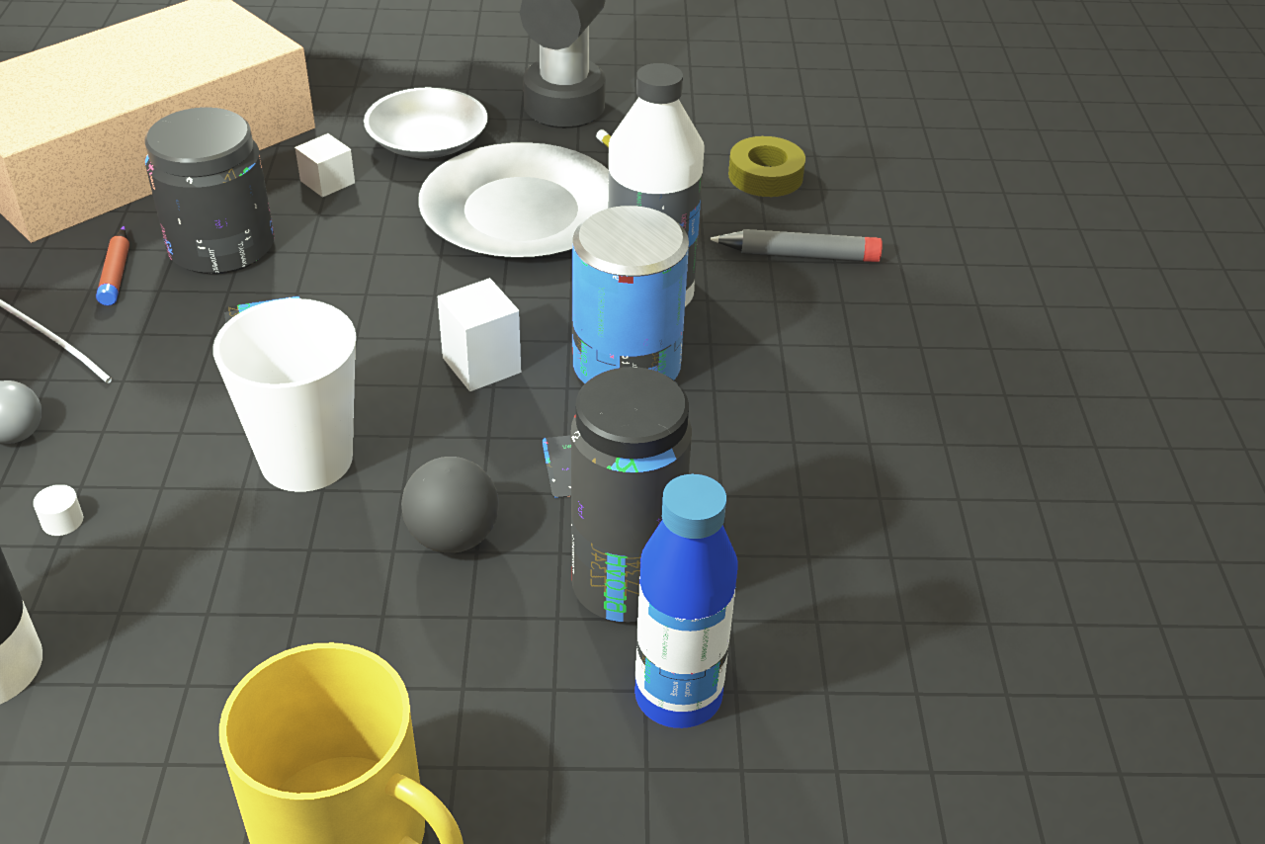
I'm wondering how far the block at 479,334 is from the cap at 58,510.
Options: 0.277 m | 0.136 m
Answer:
0.277 m
Find the depth of the spot at 550,226.
Options: 1.070 m | 2.026 m
Answer:
1.070 m
So is the block at 479,334 further from the camera than 2 m, would you say?
Options: No | Yes
Answer:
No
How far back from the lens is the marker at 113,269?
Options: 0.685 m | 1.000 m
Answer:
1.000 m
Which one is more in the foreground, the cap at 58,510 or the spot at 397,219?
Options: the spot at 397,219 | the cap at 58,510
Answer:
the cap at 58,510
How far off is the spot at 25,573 from whoever took this picture?
Options: 0.386 m | 0.807 m | 1.691 m | 3.541 m
Answer:
0.807 m
The spot at 873,579 is how far from the camera?
Options: 0.415 m | 0.821 m
Answer:
0.821 m
Tell me which of the spot at 295,686 and the spot at 1133,109 sits nearer to the lens.
Options: the spot at 1133,109 | the spot at 295,686
Answer:
the spot at 295,686
